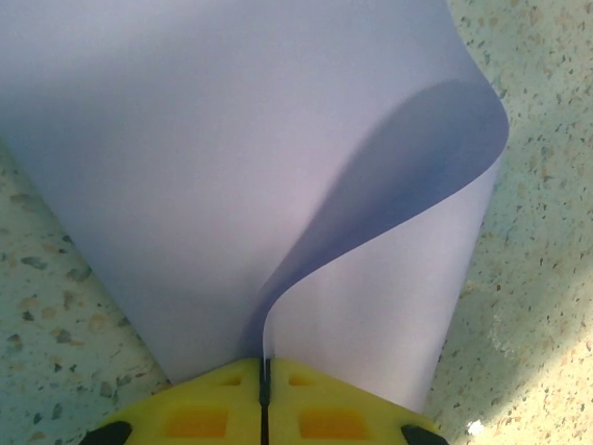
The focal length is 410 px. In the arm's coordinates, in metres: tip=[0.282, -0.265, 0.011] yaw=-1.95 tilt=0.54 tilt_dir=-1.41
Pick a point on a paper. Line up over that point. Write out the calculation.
Paper: at (251, 150)
Going straight down, the gripper lands at: (262, 376)
Offset right in the picture ≈ -0.003 m
Offset up in the picture ≈ 0.051 m
Picture right, in the arm's axes = (cos(yaw), sin(yaw)) = (cos(-1.95), sin(-1.95)) = (-0.370, -0.929)
Picture up, in the arm's axes = (-sin(yaw), cos(yaw)) = (0.929, -0.370)
Move = offset right × picture right + offset up × picture up = -0.003 × (-0.370, -0.929) + 0.051 × (0.929, -0.370) = (0.048, -0.016) m
Target = tip + move = (0.282, -0.265) + (0.048, -0.016) = (0.330, -0.281) m
Distance to move = √(0.048² + (-0.016)²) = 0.051 m
Lined up before the move (within 0.02 m)? 0.051 ≥ 0.02, so no
